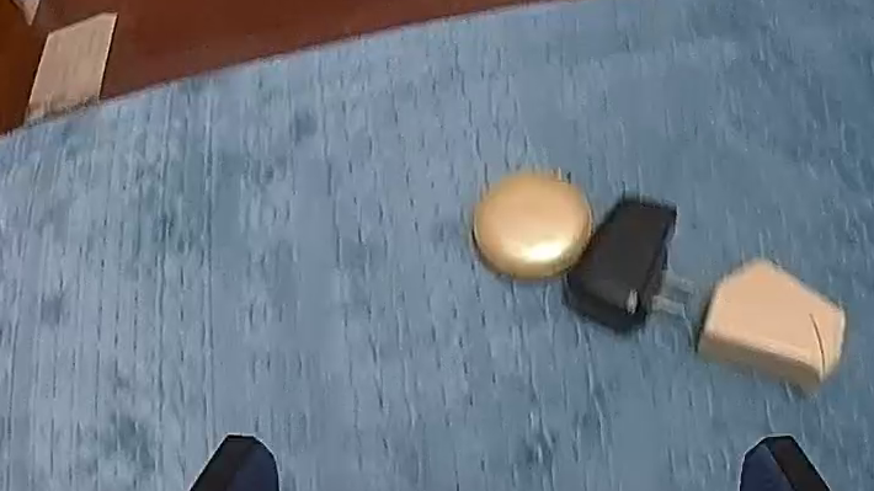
Prompt: Give me the width of the gold round compact at (531, 224), please. I need it in centimetres. Answer in JSON.
Response: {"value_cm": 5.5}

Prompt: Say the depth of the gold round compact at (531, 224). I need it in centimetres. Answer in JSON.
Response: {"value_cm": 34.0}

